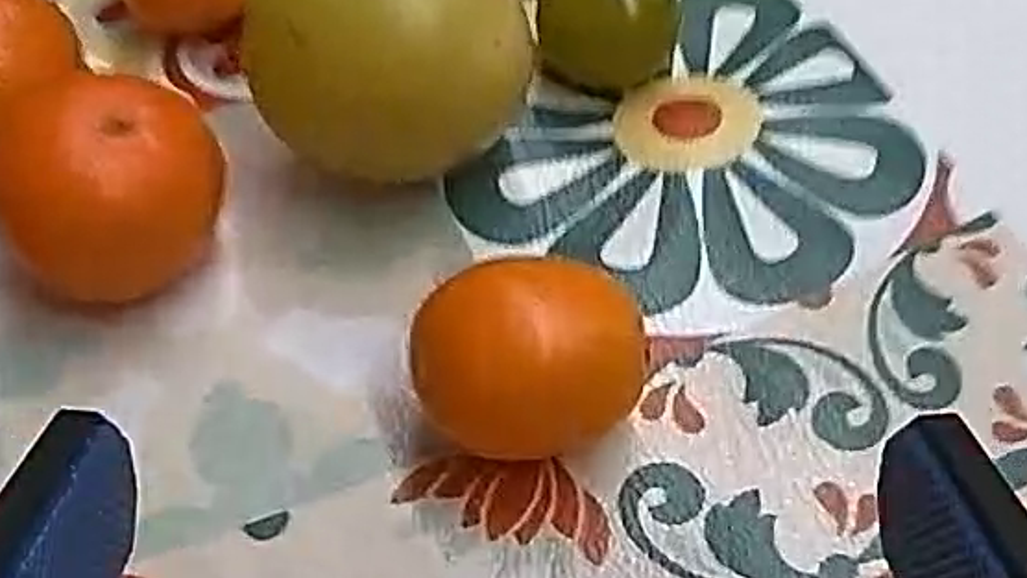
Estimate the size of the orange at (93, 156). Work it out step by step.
Actual size: about 3.9 cm
Opposite edges: (57, 83), (160, 288)
Apparent size = sqrt((160 - 57)^2 + (288 - 83)^2) = 229 px
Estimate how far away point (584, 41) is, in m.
0.215
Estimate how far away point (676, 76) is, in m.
0.229
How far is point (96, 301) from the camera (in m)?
0.184
